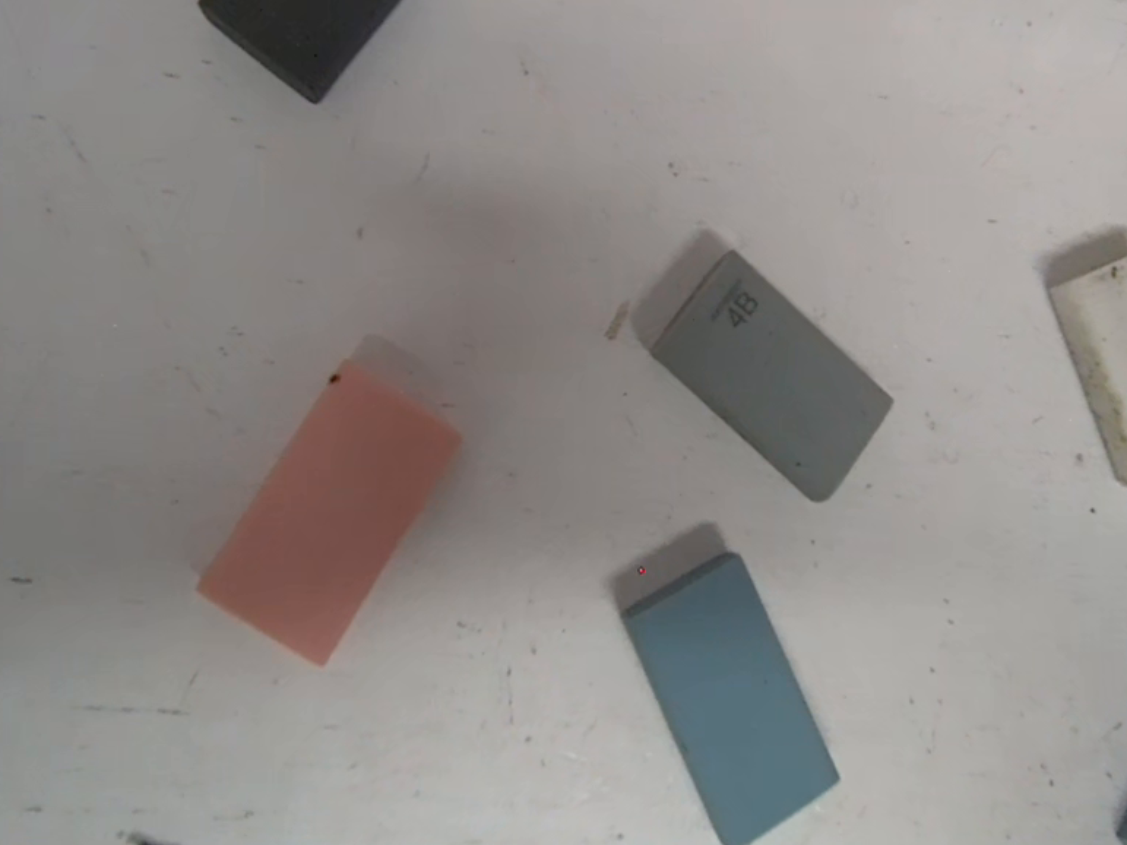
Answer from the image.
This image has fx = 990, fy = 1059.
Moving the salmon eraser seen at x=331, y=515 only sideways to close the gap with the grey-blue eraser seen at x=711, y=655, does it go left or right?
right
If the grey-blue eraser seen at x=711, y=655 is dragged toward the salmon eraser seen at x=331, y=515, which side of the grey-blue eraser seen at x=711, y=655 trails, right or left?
right
